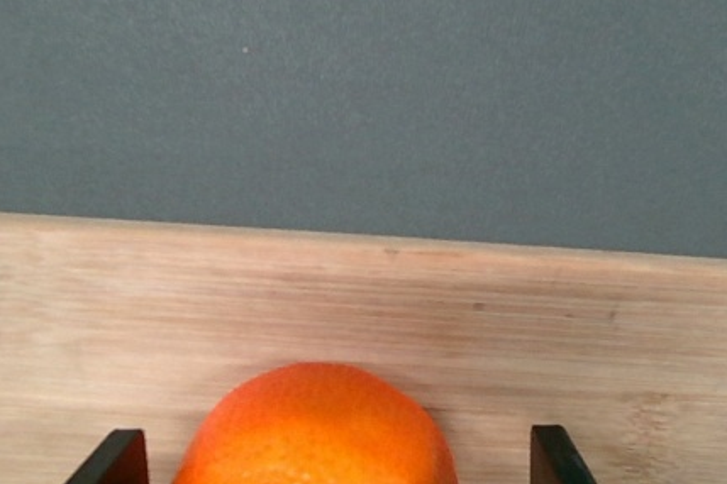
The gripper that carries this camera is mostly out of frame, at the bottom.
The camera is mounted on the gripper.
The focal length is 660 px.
Vertical TCP aim correction toward the board near 344,315 (wrist cam): Up
the board near 344,315 camera distance: 7 in
